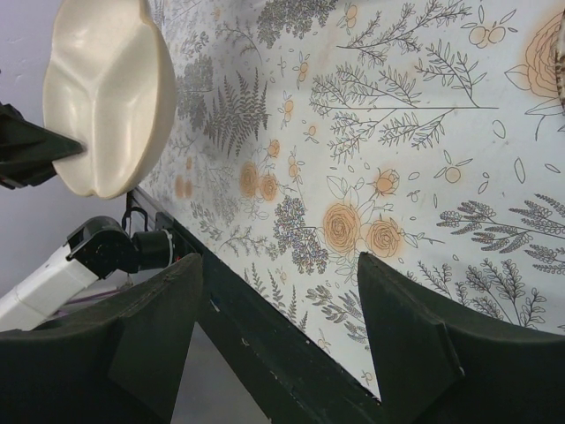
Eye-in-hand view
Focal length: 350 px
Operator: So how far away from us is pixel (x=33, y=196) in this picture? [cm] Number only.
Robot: 69.9
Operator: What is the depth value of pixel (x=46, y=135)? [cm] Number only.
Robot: 36.8
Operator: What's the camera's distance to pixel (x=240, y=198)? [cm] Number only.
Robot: 40.2
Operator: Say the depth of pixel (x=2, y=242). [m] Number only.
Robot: 0.691
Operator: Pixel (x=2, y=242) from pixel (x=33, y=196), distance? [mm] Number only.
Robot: 109
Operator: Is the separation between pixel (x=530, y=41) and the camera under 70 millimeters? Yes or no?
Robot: No.
